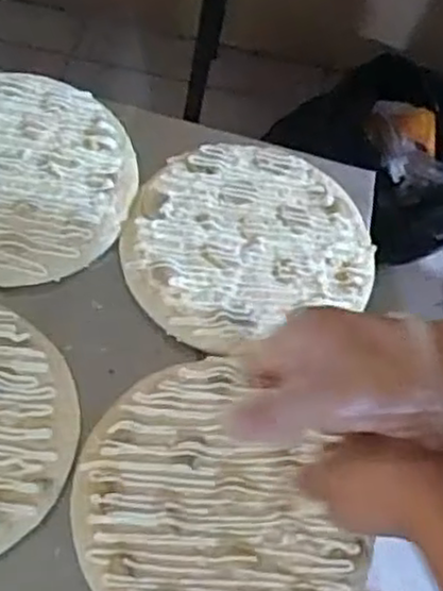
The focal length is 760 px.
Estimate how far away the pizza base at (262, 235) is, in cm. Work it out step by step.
Endpoints: (118, 247), (375, 247)
Actual size ≈ 21.1 cm
Apparent size = 375 − 118 = 257 px
Depth = focal length × actual size ÷ apparent size = 760 × 21.1 ÷ 257 = 62.4 cm
